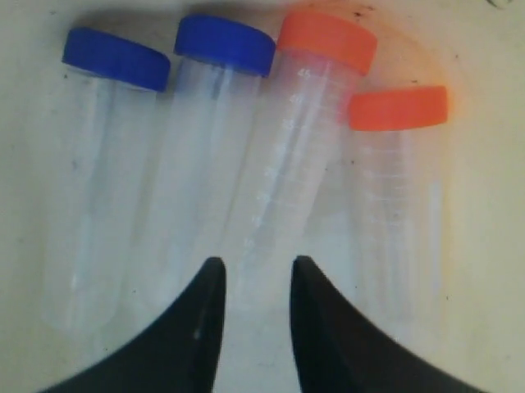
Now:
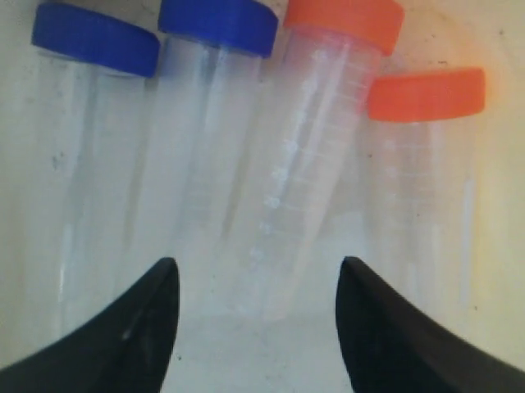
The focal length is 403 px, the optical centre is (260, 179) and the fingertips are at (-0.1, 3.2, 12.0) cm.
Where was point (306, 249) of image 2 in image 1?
[294, 240]
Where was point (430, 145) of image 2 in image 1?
[402, 151]
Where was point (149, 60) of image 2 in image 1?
[161, 77]
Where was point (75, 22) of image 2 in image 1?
[102, 45]
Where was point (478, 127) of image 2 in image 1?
[443, 135]
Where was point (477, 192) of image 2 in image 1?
[444, 192]
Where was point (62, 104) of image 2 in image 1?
[84, 115]
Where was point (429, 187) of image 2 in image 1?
[402, 187]
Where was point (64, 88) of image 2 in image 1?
[87, 101]
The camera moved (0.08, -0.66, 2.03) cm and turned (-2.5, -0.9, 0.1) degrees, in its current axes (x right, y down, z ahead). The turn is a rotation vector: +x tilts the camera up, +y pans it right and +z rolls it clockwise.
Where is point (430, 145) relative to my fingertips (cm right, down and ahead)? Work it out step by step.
Match in image 1: (402, 151)
Lens distortion: small
Without the rotation = (402, 151) rotated by (2.5, 0.9, -0.1) degrees = (410, 133)
Parallax in x = 410 − 430 = -20 px
Pixels from centre = 410 − 260 = 150 px
Depth = (focal length × move right − pixels from centre × move ahead) / parallax = (403 × 0.08 − 150 × 2.03) / (-20) = (32.24 − 304.5) / (-20) = -272.26 / (-20) = 13.6 cm
Right of the camera = (x − centre x) × depth / focal length = (430 − 260) × 13.6 / 403 = 5.7 cm
Down from the camera = (y − centre y) × depth / focal length = (145 − 179) × 13.6 / 403 = -1.1 cm
Offset = (right, down, depth) − fingertips = (5.7, -1.1, 13.6) − (-0.1, 3.2, 12.0) = (5.8, -4.3, 1.6) cm
Between the fingers? no
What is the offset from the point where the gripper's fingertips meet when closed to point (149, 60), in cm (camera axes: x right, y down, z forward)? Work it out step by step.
Match in image 1: (161, 77)
Lens distortion: small
Without the rotation = (161, 77) rotated by (2.5, 0.9, -0.1) degrees = (166, 59)
Parallax in x = 166 − 149 = 17 px
Pixels from centre = 166 − 260 = -94 px
Depth = (focal length × move right − pixels from centre × move ahead) / parallax = (403 × 0.08 − (-94) × 2.03) / 17 = (32.24 − (-190.82)) / 17 = 223.06 / 17 = 13.1 cm
Right of the camera = (x − centre x) × depth / focal length = (149 − 260) × 13.1 / 403 = -3.6 cm
Down from the camera = (y − centre y) × depth / focal length = (60 − 179) × 13.1 / 403 = -3.9 cm
Offset = (right, down, depth) − fingertips = (-3.6, -3.9, 13.1) − (-0.1, 3.2, 12.0) = (-3.5, -7.1, 1.1) cm
Between the fingers? no
